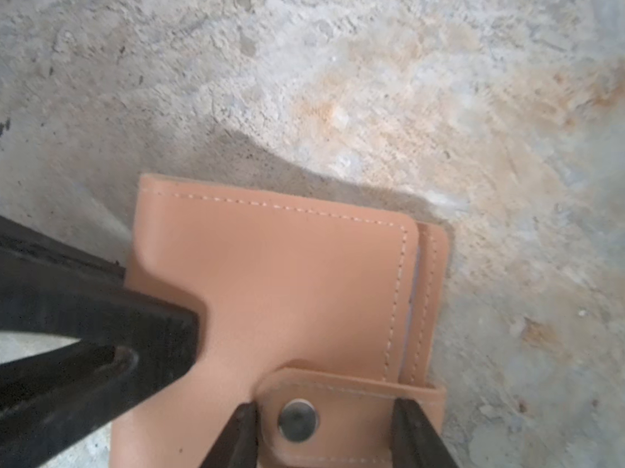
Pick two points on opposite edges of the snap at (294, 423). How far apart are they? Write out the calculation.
True size ~ 1.1 cm
Endpoints: (283, 435), (313, 406)
Size in pixels = sqrt((313 - 283)**2 + (435 - 406)**2) = 42 px
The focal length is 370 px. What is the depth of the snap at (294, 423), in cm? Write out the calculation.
Distance = focal length * true size / size in pixels = 370 * 1.1 / 42 = 9.7 cm
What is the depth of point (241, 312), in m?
0.101
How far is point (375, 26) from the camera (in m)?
0.108
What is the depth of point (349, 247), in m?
0.101
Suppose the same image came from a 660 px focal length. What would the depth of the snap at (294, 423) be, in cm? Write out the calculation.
Distance = focal length * true size / size in pixels = 660 * 1.1 / 42 = 17.3 cm
